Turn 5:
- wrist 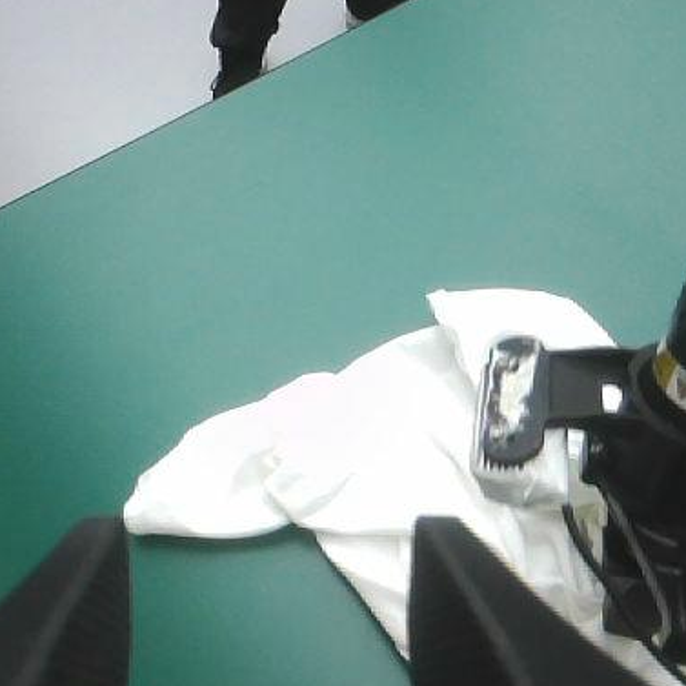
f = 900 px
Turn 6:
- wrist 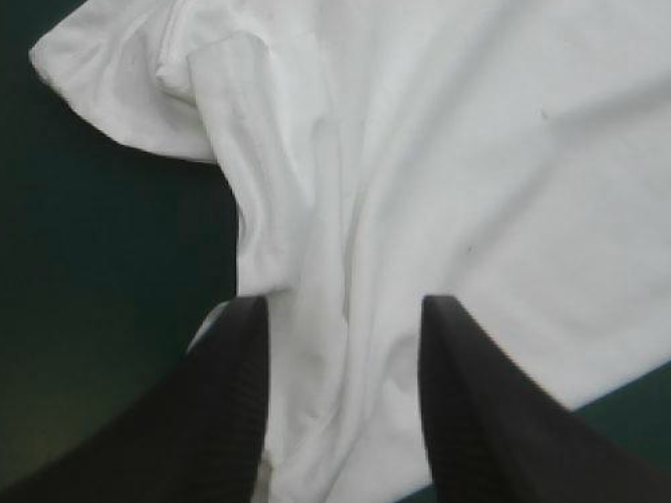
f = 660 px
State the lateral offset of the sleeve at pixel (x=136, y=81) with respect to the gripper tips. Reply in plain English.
The lateral offset of the sleeve at pixel (x=136, y=81) from the gripper fingertips is 9.8 centimeters left.
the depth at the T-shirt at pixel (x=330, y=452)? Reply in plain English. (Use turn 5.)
The camera sees the T-shirt at pixel (x=330, y=452) at a depth of 53.9 centimeters.
